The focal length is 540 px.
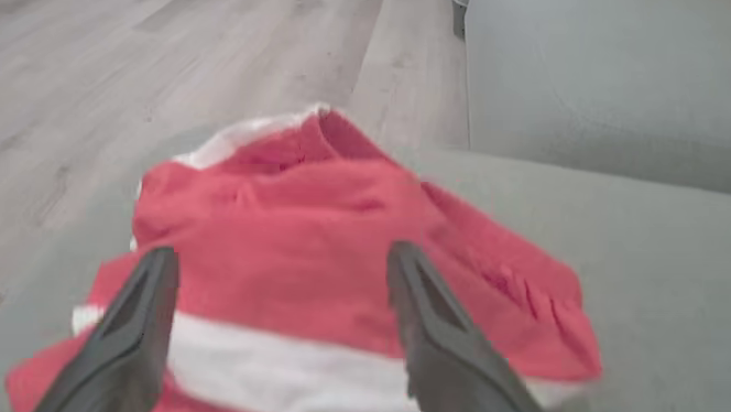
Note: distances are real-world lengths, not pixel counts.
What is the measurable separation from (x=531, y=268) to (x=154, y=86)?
124.6cm

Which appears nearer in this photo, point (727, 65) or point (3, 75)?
point (727, 65)

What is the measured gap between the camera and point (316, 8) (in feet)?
6.344

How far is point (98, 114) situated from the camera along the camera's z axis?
46.04 inches

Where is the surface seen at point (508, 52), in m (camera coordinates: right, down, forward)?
(0.229, -0.252, 0.931)

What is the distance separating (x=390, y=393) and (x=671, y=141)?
565 millimetres

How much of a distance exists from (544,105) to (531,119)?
0.023 metres

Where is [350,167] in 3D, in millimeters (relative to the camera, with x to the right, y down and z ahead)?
(-8, -19, 269)

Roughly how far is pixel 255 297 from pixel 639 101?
23.65 inches

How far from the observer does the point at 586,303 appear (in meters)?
0.331

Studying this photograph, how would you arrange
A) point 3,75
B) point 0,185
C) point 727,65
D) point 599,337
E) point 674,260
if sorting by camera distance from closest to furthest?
point 599,337 < point 674,260 < point 727,65 < point 0,185 < point 3,75

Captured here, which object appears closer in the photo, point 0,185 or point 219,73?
point 0,185

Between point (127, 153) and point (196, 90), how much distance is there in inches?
12.77

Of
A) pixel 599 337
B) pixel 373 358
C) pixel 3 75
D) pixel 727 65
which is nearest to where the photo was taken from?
pixel 373 358

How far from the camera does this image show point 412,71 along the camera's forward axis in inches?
62.13

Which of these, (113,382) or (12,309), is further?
(12,309)

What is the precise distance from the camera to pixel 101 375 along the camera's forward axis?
69mm

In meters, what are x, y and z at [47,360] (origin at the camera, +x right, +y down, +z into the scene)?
(-0.142, 0.070, 0.222)

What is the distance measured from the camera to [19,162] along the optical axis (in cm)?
98.7

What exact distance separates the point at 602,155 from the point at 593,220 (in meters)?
0.286

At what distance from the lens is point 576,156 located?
26.25 inches

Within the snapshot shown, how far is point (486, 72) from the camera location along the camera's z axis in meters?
1.028

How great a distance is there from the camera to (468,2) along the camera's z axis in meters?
1.604
